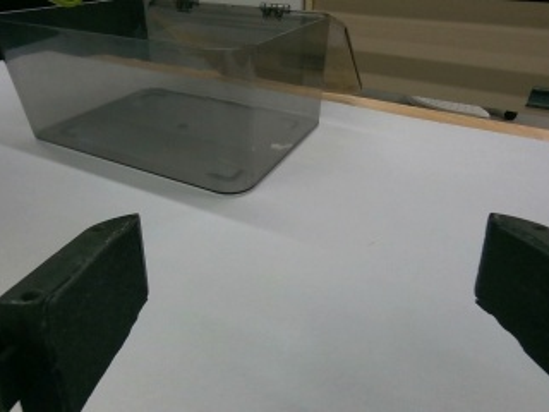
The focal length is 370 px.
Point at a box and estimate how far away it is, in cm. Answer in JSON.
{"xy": [168, 86], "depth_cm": 23.1}
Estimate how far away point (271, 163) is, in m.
0.287
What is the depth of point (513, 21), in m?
1.104
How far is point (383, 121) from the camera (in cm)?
38.1
